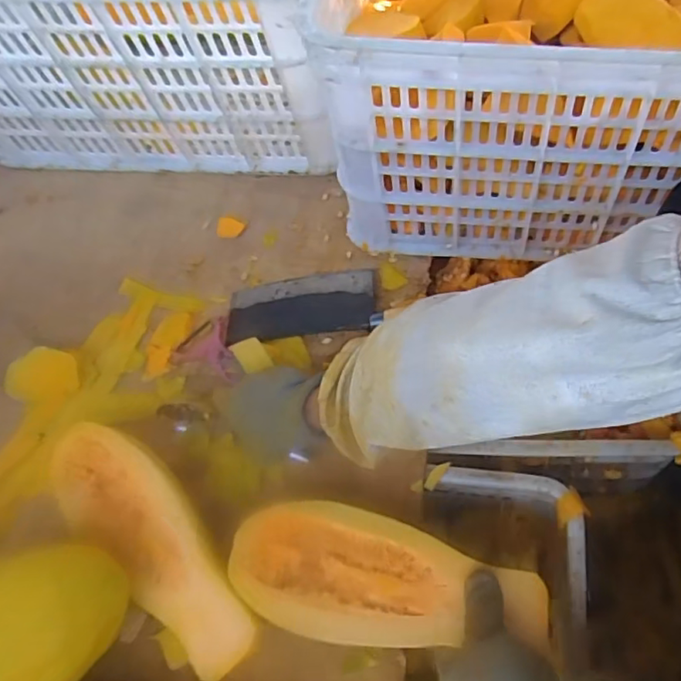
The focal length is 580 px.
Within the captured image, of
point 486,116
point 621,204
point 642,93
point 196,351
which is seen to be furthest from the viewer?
point 196,351

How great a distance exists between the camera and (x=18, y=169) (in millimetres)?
926

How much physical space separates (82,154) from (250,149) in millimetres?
246

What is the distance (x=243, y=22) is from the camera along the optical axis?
63.2 centimetres

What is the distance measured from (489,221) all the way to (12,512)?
591 millimetres

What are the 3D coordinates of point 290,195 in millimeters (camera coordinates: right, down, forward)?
(-60, -201, 814)

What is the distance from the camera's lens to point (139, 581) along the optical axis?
1.892 ft

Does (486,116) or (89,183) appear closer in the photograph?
(486,116)

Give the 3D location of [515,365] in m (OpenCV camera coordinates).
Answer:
(0.107, 0.014, 0.336)

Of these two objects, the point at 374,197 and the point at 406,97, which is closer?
the point at 406,97

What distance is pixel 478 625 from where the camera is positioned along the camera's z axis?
444 millimetres

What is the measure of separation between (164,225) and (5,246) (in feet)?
0.684

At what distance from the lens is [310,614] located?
1.654 feet

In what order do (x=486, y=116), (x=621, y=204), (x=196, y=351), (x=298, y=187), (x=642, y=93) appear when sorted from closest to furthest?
1. (x=642, y=93)
2. (x=486, y=116)
3. (x=621, y=204)
4. (x=196, y=351)
5. (x=298, y=187)

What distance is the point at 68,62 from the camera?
2.390 feet

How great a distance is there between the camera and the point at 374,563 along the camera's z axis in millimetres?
518

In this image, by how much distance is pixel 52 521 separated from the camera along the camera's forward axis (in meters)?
0.667

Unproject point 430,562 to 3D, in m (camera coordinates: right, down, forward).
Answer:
(0.083, 0.190, 0.507)

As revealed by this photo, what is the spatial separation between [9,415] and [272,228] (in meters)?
0.356

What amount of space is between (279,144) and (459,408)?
1.794 feet

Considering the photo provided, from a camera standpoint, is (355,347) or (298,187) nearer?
(355,347)

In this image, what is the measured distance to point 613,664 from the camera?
701mm

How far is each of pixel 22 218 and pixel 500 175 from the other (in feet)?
2.172
